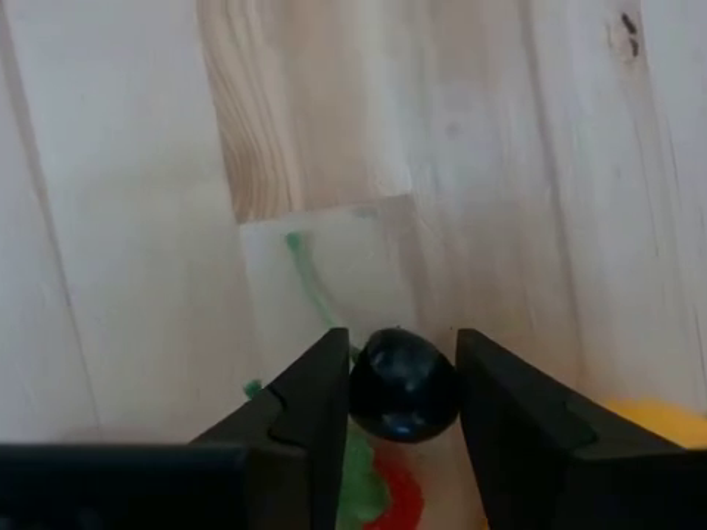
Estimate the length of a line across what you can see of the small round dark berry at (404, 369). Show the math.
True size ≈ 2.3 cm
Opposite edges: (404, 330), (404, 442)
Size in pixels = 442 - 330 = 112 px
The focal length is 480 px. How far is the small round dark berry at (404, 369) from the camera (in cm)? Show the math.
Distance from the camera = focal length × true size / size in pixels = 480 × 2.3 / 112 = 9.9 cm
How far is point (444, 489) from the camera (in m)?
0.117
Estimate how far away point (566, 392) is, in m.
0.074
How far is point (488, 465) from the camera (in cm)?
8.3
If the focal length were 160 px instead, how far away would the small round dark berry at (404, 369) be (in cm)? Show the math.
Distance from the camera = focal length × true size / size in pixels = 160 × 2.3 / 112 = 3.3 cm
